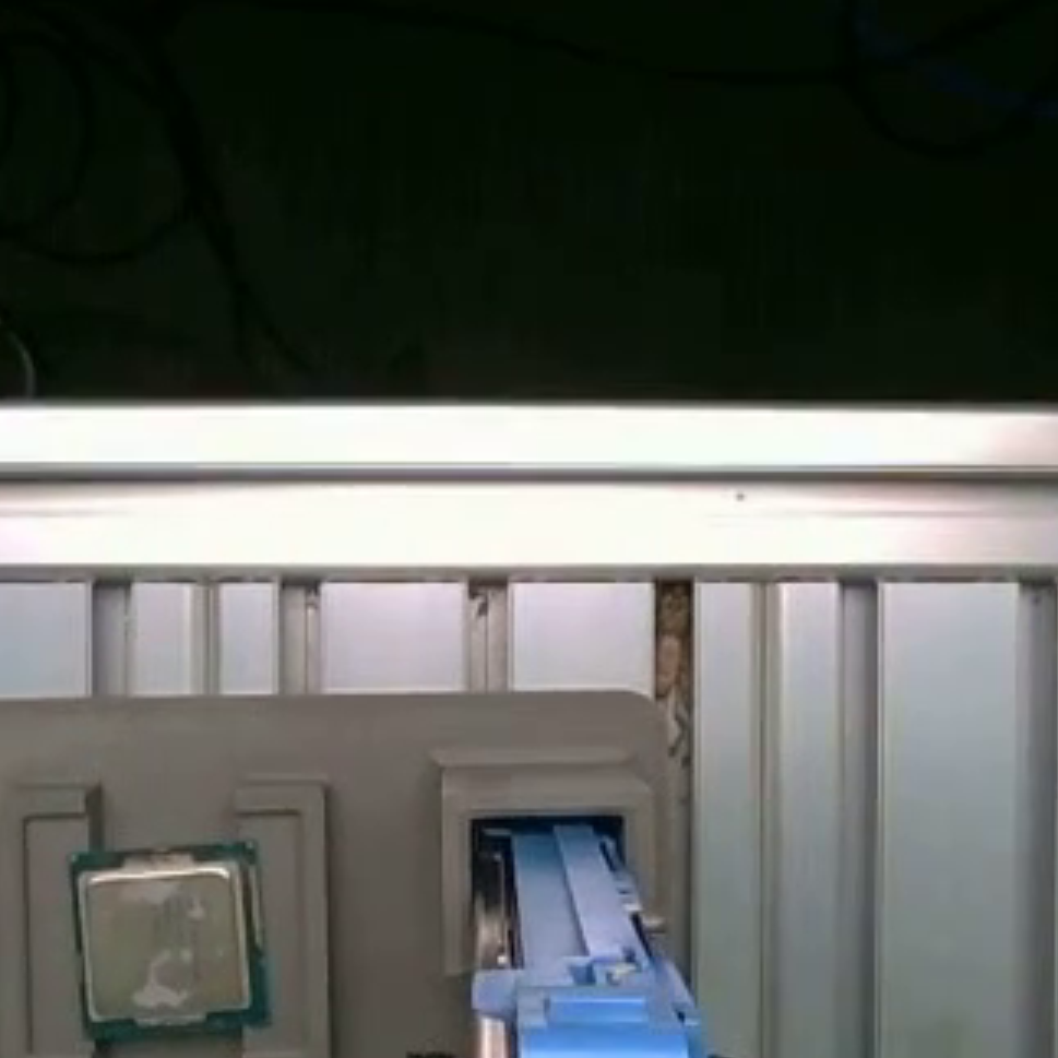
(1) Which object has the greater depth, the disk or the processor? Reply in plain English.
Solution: The processor sits farther back.
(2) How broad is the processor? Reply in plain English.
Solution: Approximately 36mm.
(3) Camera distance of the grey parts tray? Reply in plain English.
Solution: Estimated at 269mm.
